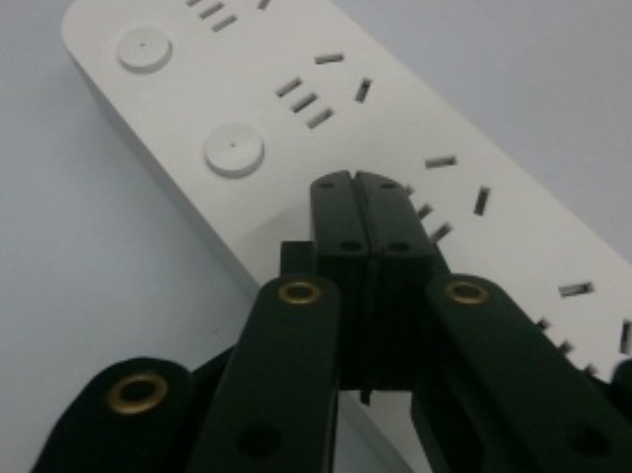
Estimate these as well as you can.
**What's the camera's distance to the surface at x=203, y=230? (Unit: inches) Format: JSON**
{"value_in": 5.3}

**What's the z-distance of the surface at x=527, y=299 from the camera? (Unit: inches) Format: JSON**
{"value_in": 4.3}

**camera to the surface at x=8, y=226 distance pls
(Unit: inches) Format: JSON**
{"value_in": 5.9}

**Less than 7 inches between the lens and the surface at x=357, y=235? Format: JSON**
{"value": true}

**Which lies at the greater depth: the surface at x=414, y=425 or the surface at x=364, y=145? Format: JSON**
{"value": "surface at x=364, y=145"}

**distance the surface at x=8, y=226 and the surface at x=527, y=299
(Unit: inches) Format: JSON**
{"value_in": 5.8}

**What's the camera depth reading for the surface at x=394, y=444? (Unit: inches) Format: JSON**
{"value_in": 3.4}

